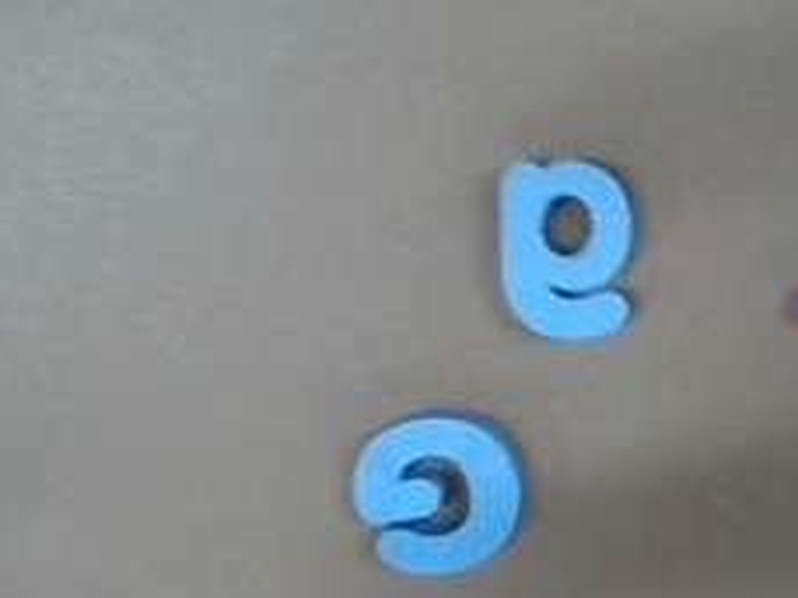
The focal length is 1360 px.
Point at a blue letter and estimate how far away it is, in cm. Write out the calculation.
Location: (561, 295)
Endpoints: (567, 162), (567, 337)
Size in pixels = 337 - 162 = 175 px
Physical size ≈ 3.2 cm
Distance from the camera = focal length · physical size / size in pixels = 1360 · 3.2 / 175 = 24.9 cm
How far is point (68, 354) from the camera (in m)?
0.264
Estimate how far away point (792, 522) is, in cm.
27.1
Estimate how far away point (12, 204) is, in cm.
25.7
